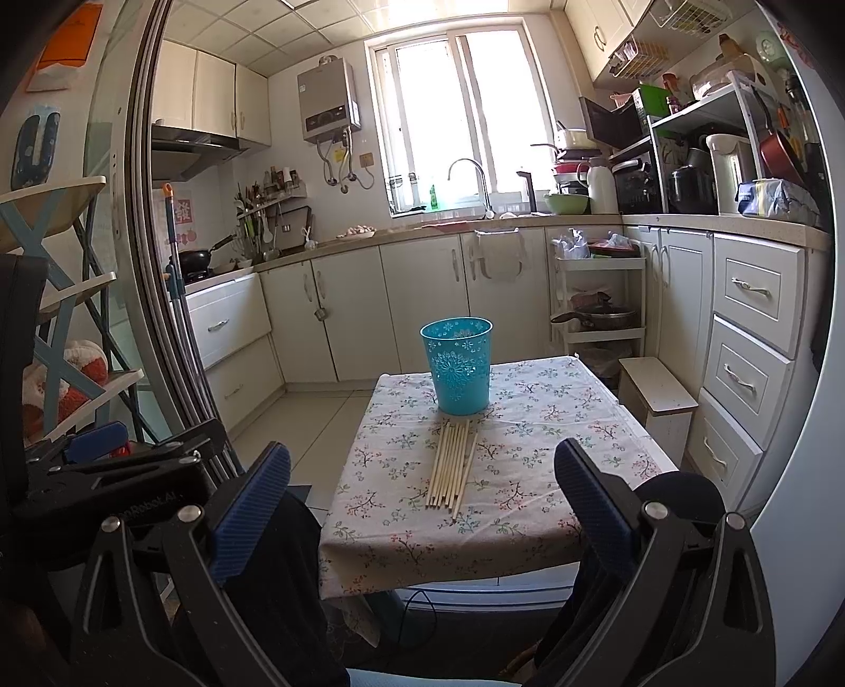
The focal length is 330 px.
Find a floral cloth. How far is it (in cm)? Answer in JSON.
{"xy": [515, 523], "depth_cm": 34.4}
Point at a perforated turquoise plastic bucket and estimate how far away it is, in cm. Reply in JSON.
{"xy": [459, 342], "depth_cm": 54.7}
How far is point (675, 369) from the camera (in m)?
0.872
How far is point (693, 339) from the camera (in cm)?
74.3
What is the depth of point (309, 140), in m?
1.662
